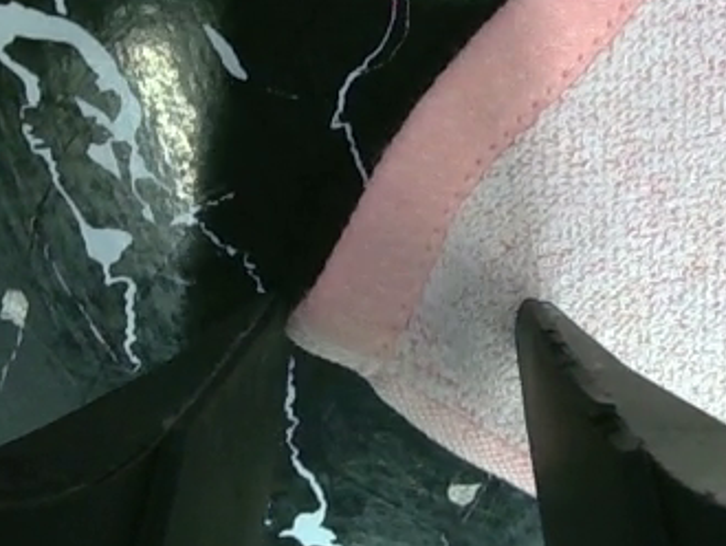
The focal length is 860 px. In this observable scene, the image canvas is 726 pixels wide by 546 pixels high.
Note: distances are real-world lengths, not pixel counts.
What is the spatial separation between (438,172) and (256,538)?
0.201 feet

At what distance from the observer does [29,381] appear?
160 mm

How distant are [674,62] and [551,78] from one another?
22mm

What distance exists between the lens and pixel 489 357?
156mm

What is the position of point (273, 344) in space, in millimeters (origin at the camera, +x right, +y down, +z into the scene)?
(-14, 11, 139)

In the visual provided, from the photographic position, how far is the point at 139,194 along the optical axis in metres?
0.145

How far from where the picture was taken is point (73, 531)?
0.062 m

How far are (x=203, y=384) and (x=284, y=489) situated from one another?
74 mm

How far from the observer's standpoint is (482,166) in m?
0.136

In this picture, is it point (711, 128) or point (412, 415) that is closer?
point (711, 128)

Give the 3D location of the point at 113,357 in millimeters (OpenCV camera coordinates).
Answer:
(-45, 15, 158)

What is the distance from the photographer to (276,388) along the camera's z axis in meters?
0.143

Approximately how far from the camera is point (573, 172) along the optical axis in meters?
0.141

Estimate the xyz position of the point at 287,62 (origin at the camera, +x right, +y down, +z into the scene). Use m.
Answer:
(-0.012, -0.034, 0.136)

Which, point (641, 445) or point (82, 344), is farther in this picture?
point (82, 344)

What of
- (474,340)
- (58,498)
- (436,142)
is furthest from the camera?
(474,340)

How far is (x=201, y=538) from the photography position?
97 millimetres

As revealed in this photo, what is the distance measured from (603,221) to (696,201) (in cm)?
1.6

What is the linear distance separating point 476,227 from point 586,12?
0.128 ft

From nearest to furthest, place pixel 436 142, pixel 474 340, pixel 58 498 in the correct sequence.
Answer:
pixel 58 498
pixel 436 142
pixel 474 340

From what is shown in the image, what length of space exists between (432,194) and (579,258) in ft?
0.101

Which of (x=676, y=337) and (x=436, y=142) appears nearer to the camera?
(x=436, y=142)

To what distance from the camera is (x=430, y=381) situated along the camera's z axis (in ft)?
0.510
